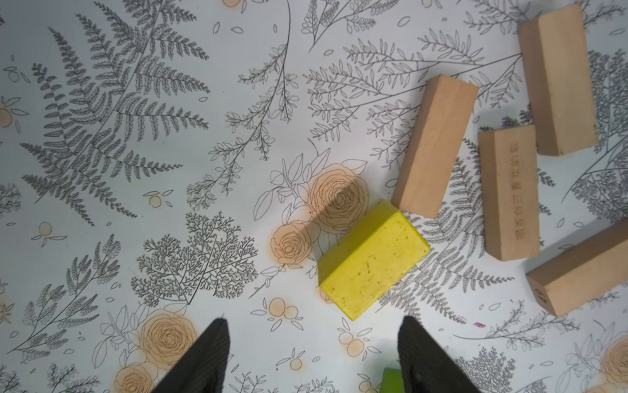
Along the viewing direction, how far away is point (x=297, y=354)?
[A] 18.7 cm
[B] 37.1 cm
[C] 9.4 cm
A

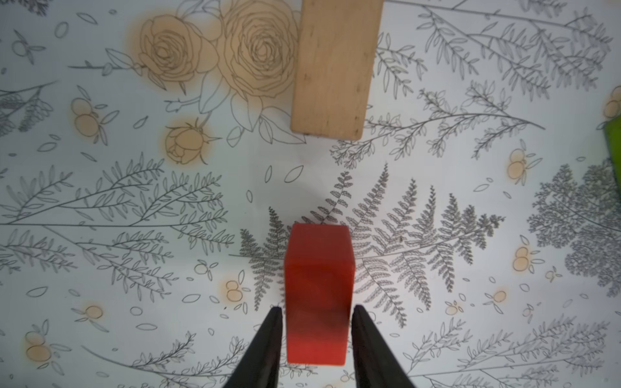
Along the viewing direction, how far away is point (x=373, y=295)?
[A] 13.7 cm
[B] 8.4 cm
A

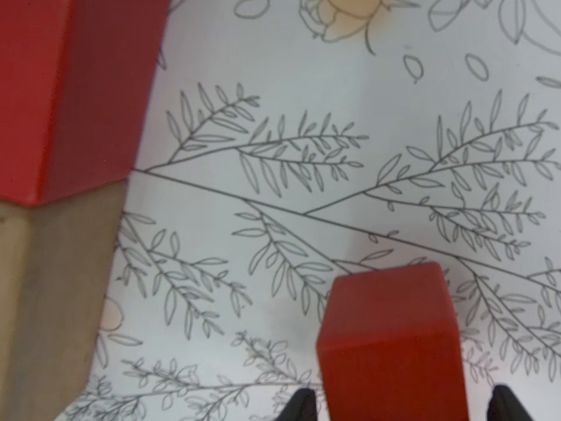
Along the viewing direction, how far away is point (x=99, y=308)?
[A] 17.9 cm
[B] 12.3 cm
B

